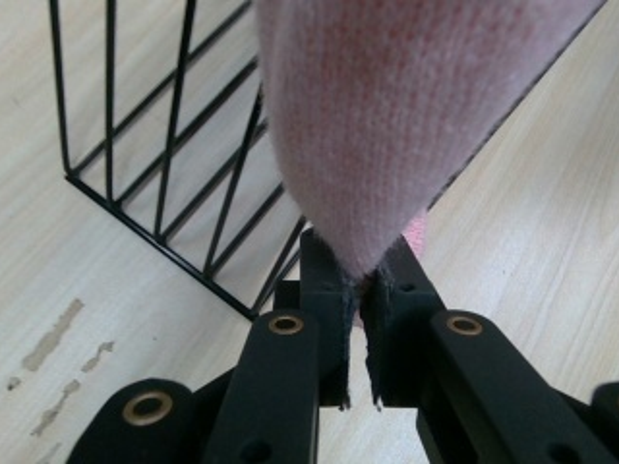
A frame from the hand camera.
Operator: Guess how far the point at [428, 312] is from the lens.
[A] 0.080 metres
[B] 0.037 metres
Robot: [A] 0.080 metres
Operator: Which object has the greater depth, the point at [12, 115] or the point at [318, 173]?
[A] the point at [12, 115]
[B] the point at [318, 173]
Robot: [A] the point at [12, 115]
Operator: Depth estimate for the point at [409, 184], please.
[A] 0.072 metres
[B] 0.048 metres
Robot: [A] 0.072 metres
